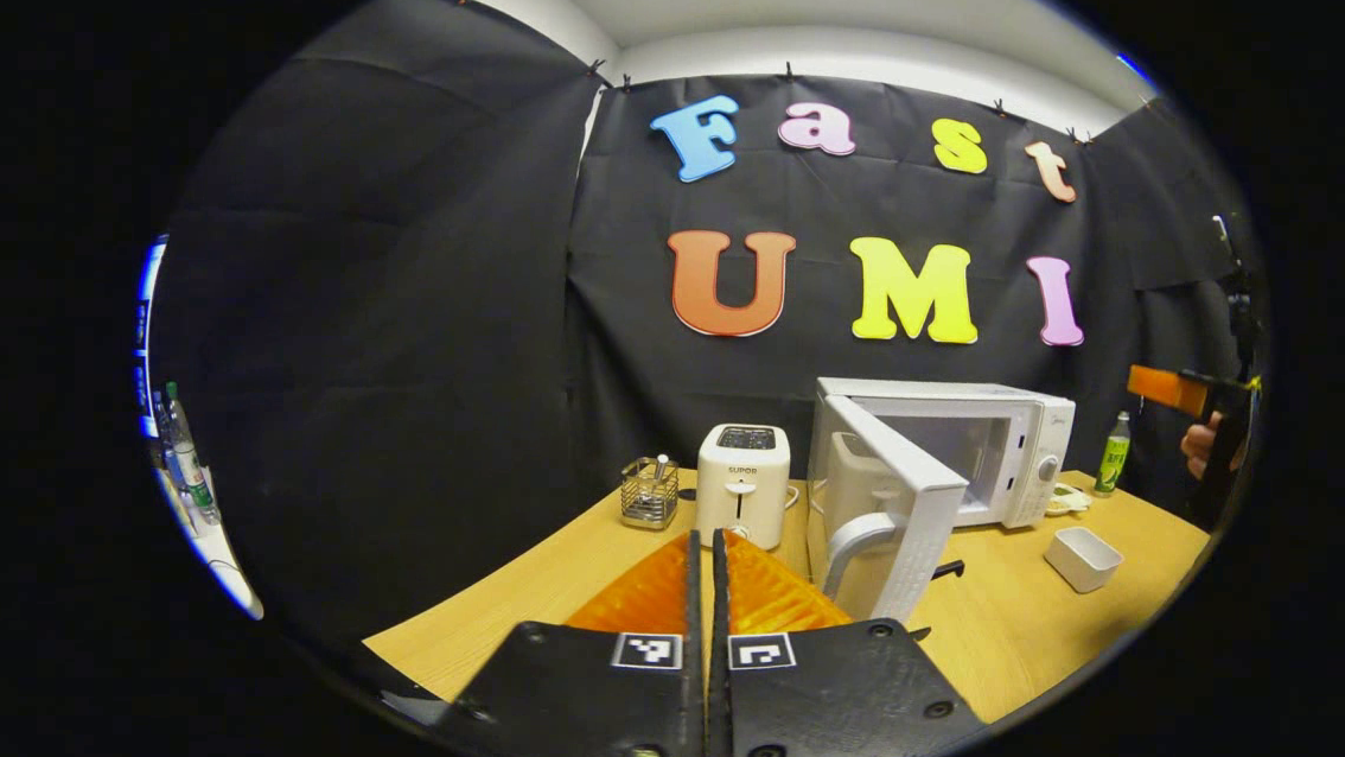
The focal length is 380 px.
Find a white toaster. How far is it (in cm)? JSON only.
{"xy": [744, 451], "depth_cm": 47.4}
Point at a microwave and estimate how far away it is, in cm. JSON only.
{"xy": [975, 463], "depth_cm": 51.4}
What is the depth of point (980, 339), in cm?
81.1
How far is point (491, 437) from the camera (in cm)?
74.5
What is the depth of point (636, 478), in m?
0.531
